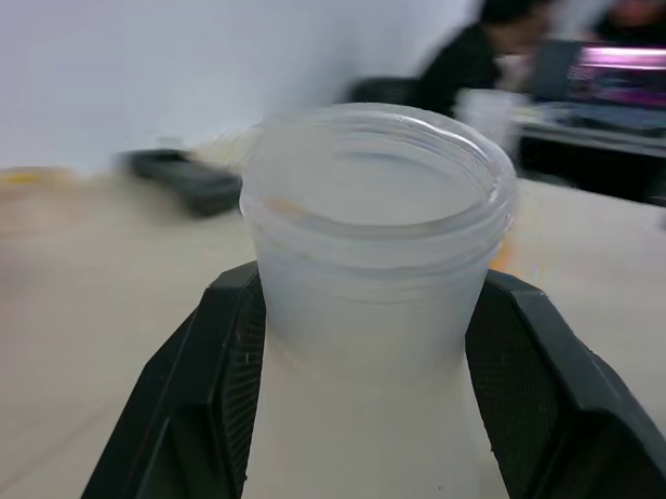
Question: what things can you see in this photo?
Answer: clear plastic cup, black gripper fingers, table, blurry person, screen

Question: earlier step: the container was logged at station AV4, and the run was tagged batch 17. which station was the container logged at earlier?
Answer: it was logged at station AV4.

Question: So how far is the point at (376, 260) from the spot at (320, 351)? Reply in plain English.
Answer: The point at (376, 260) and the spot at (320, 351) sit about 2.7 cm from each other.

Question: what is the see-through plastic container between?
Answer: the two black gripper fingers

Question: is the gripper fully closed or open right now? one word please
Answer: open

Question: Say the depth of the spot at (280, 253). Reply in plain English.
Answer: In camera coordinates, the spot at (280, 253) has a depth of 7.1 cm.

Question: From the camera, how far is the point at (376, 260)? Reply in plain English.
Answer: From the lens, the point at (376, 260) is about 6.4 cm away.

